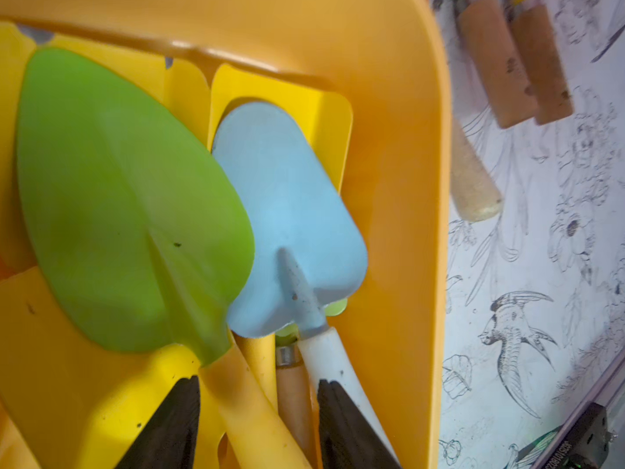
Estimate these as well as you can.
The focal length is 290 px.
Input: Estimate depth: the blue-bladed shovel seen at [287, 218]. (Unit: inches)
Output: 5 inches.
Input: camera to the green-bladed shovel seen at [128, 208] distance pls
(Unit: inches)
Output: 4 inches.
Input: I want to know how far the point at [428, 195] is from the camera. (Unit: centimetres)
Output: 12 centimetres.
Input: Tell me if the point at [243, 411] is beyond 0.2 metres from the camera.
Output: No.
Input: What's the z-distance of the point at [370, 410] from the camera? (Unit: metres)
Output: 0.12 metres.
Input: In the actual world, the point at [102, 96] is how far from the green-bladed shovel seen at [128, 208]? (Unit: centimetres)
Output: 3 centimetres.
